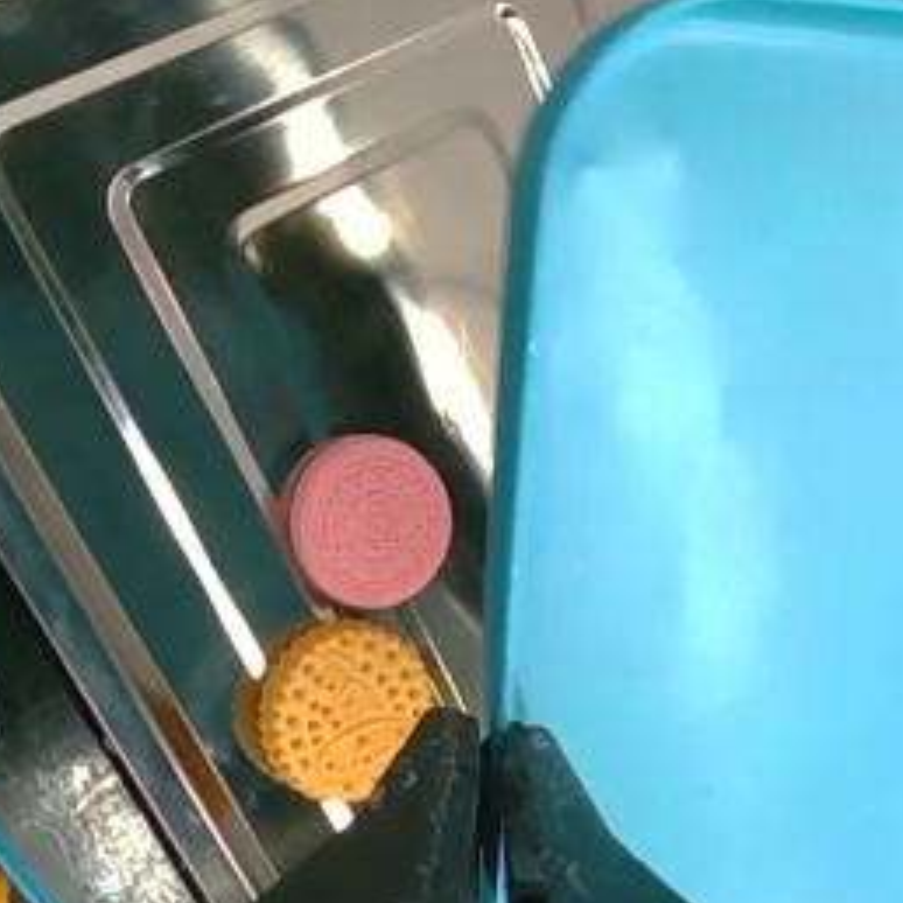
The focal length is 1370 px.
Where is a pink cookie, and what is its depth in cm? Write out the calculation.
Location: (365, 502)
Edge pixels: (367, 435), (367, 607)
Size in the image = 607 − 435 = 172 px
Physical size ≈ 4.5 cm
Depth = focal length × physical size / size in the image = 1370 × 4.5 / 172 = 35.8 cm
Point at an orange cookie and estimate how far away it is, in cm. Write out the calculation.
Location: (344, 694)
Edge pixels: (282, 778), (390, 632)
Size in the image = √((390 − 282)² + (778 − 632)²) = 182 px
Physical size ≈ 4.7 cm
Depth = focal length × physical size / size in the image = 1370 × 4.7 / 182 = 35.4 cm
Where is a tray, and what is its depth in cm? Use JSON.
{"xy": [141, 131], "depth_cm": 32.4}
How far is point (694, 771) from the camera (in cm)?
16.8
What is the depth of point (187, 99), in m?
0.329
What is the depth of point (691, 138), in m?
0.149
